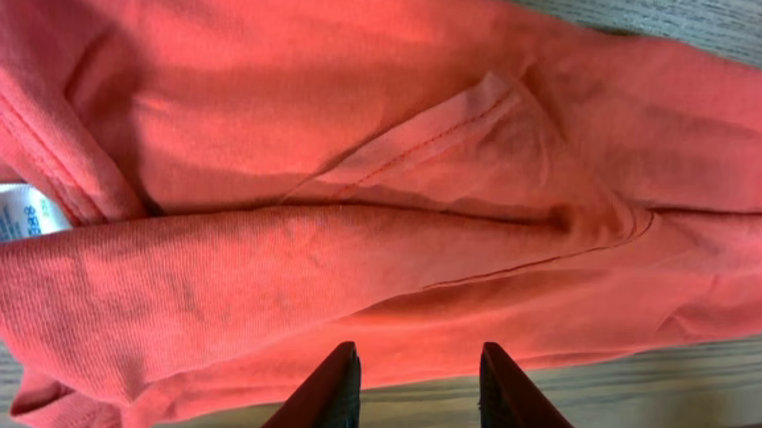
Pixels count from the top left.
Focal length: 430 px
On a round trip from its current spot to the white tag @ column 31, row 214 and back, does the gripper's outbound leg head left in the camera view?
Yes
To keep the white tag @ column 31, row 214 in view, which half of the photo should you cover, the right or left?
Right
